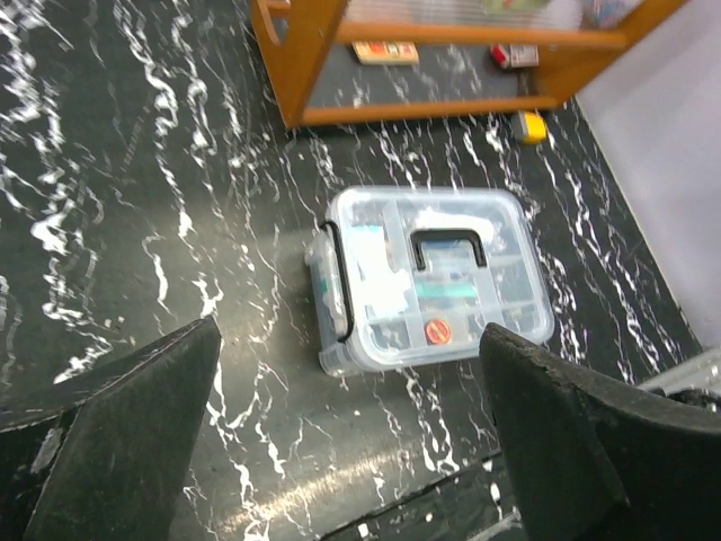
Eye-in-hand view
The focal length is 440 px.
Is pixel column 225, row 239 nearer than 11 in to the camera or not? No
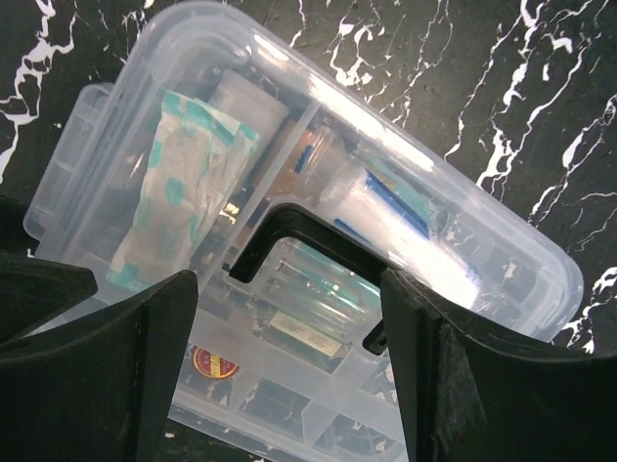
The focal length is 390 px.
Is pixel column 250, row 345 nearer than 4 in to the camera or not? No
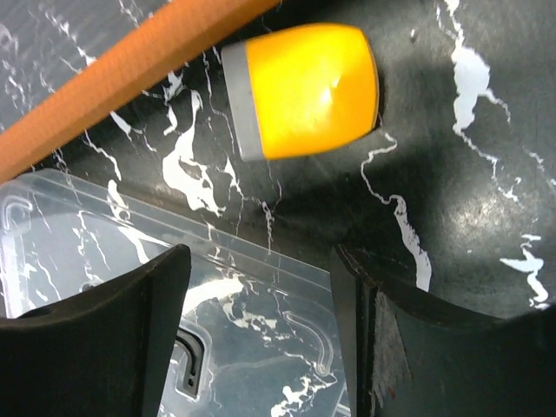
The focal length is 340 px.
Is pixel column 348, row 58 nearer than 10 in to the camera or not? Yes
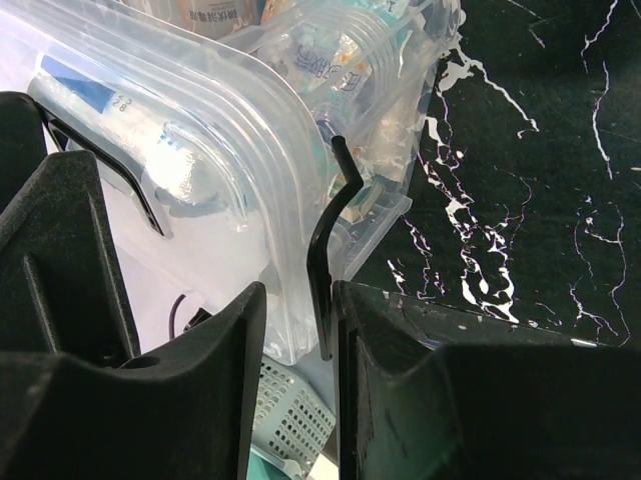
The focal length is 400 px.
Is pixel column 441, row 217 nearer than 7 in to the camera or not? No
